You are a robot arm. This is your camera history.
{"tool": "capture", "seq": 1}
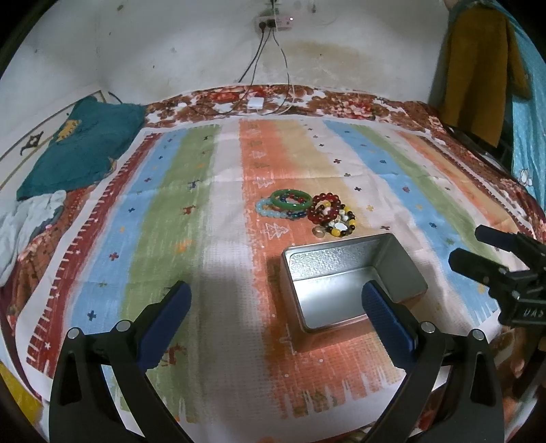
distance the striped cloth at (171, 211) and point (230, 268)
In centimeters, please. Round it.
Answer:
The straight-line distance between the striped cloth at (171, 211) and point (230, 268) is 17 cm.
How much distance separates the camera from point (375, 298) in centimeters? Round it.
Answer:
The distance from the camera to point (375, 298) is 9 cm.
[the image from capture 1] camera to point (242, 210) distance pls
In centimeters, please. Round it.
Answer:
The distance between the lens and point (242, 210) is 35 cm.
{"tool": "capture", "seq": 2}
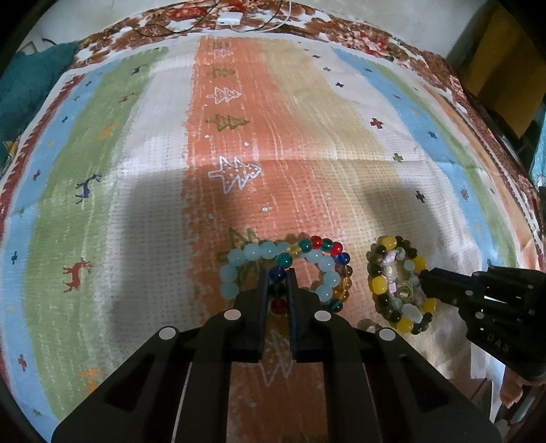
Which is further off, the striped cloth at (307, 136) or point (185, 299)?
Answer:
Between point (185, 299) and the striped cloth at (307, 136), the one that lies farther from the camera is the striped cloth at (307, 136).
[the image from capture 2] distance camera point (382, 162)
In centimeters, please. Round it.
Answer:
Point (382, 162) sits 20 cm from the camera.
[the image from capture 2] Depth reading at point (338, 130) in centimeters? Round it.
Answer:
The depth of point (338, 130) is 21 cm.
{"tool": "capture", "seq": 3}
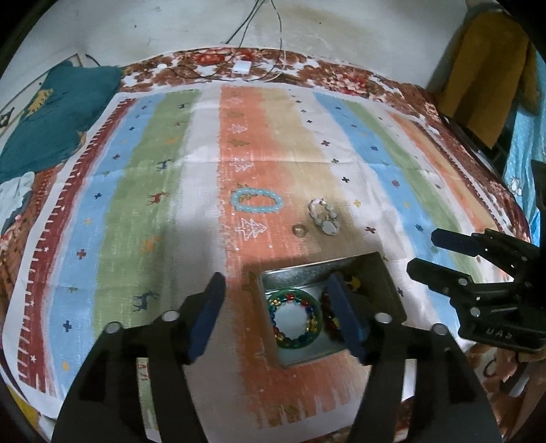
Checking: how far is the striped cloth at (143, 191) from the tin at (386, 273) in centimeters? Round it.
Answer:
The striped cloth at (143, 191) and the tin at (386, 273) are 37 cm apart.
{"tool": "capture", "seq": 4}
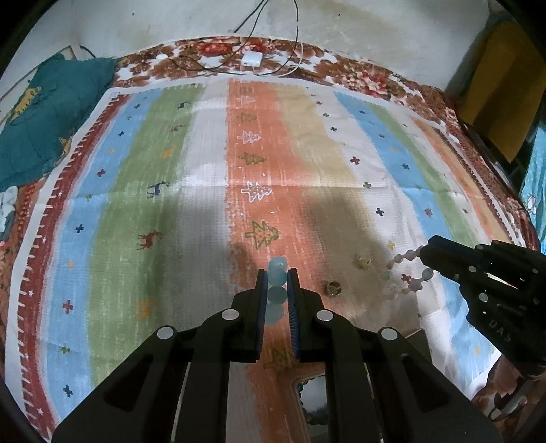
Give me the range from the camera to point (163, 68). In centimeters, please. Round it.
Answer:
From the lens, point (163, 68) is about 48 cm away.
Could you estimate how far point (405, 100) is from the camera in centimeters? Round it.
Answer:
From the lens, point (405, 100) is about 68 cm away.
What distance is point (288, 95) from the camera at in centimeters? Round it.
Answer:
From the viewpoint of this photo, point (288, 95) is 47 cm away.
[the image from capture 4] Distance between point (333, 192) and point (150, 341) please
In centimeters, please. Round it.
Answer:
The distance of point (333, 192) from point (150, 341) is about 30 cm.
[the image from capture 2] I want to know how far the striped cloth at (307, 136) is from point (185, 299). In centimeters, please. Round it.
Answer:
Measured point to point, the striped cloth at (307, 136) and point (185, 299) are 18 cm apart.
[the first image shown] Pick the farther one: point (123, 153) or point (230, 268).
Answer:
Between point (123, 153) and point (230, 268), the greater distance from the camera belongs to point (123, 153).
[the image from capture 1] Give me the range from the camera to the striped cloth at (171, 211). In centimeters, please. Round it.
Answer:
The distance from the camera to the striped cloth at (171, 211) is 34 cm.
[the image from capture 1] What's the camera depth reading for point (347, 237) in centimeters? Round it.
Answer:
Point (347, 237) has a depth from the camera of 32 cm.
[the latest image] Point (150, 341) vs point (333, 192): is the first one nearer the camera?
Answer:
Yes
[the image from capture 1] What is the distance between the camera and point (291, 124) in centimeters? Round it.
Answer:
From the look of it, point (291, 124) is 68 cm from the camera.
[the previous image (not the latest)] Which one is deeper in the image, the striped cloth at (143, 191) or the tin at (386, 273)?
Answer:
Of the tin at (386, 273) and the striped cloth at (143, 191), the camera is farther from the striped cloth.
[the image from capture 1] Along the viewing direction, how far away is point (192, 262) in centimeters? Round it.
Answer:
The distance between the lens and point (192, 262) is 27 cm.
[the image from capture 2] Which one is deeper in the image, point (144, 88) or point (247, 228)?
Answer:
Looking at point (247, 228) and point (144, 88), the one further back is point (144, 88).
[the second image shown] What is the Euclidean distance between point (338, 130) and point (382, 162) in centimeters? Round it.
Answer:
The distance of point (338, 130) from point (382, 162) is about 6 cm.
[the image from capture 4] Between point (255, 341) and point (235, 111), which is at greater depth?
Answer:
Of point (255, 341) and point (235, 111), the one with the larger depth is point (235, 111).
